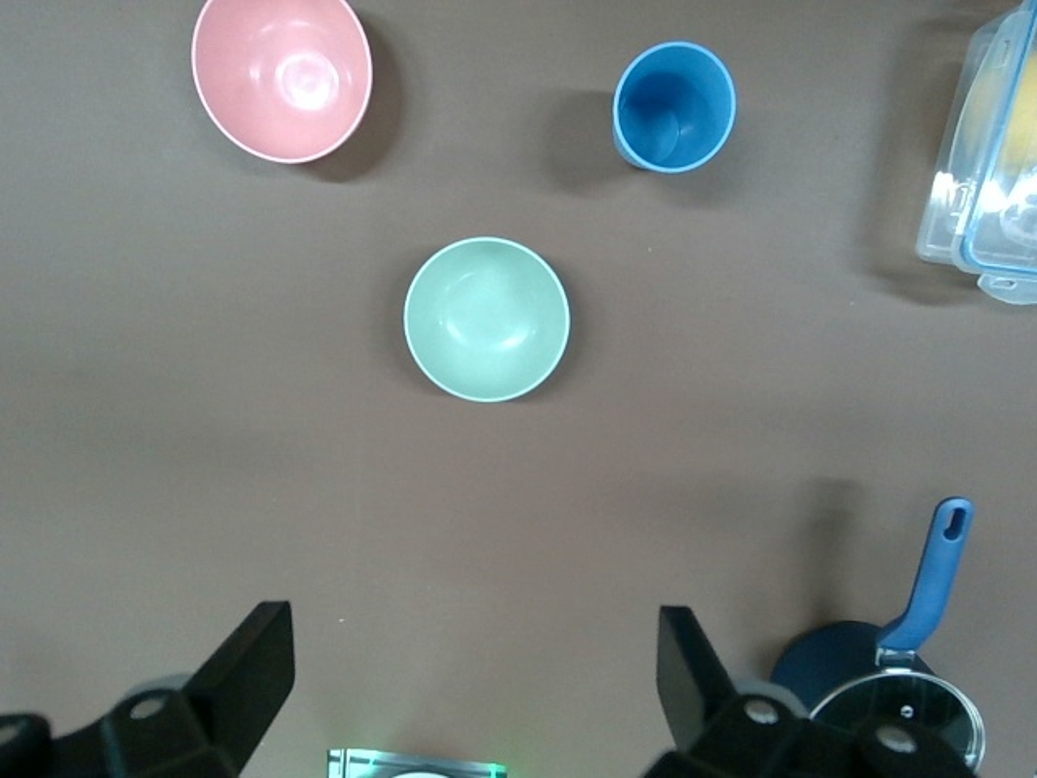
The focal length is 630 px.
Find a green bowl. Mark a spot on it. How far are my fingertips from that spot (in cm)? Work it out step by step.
Where the fingertips would meet: pixel (481, 620), depth ≈ 16.4 cm
Green bowl: pixel (488, 307), depth ≈ 55.2 cm
Forward = object depth - fingertip depth = 55.2 - 16.4 = 38.8 cm
Right of the fingertips ≈ -1.9 cm
Down from the fingertips ≈ -13.4 cm
Distance = √(forward² + right² + down²) = √(38.8² + (-1.9)² + (-13.4)²) = 41.1 cm
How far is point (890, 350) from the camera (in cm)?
56.6
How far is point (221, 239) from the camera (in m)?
0.55
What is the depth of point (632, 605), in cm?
63.1
